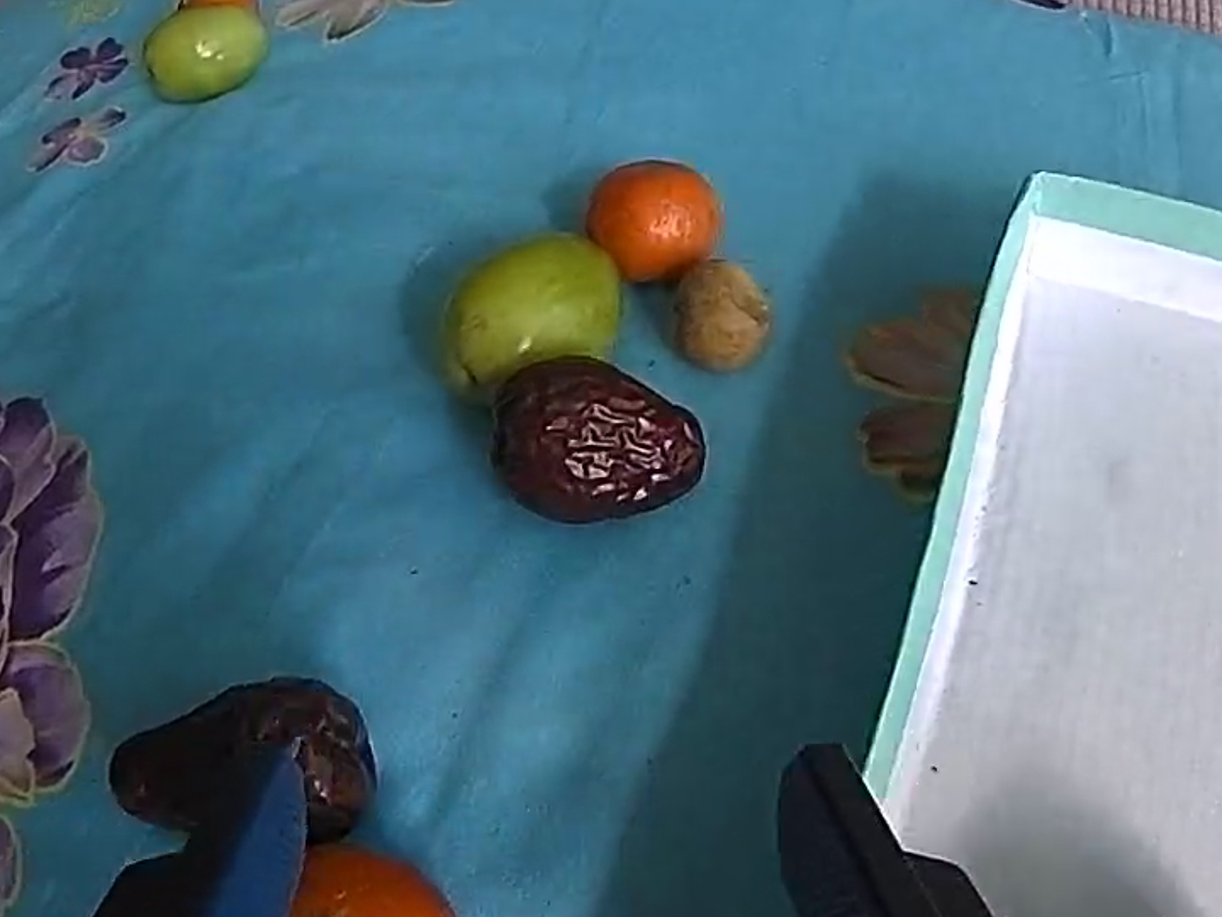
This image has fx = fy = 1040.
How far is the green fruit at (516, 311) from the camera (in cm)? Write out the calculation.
True span ≈ 4.3 cm
Endpoints: (444, 333), (620, 281)
Span in pixels = √((620 - 444)² + (333 - 281)²) = 184 px
Depth = focal length · true span / span in pixels = 1040 · 4.3 / 184 = 24.3 cm
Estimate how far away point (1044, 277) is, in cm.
23.8
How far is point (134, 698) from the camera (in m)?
0.217
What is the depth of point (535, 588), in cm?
21.8
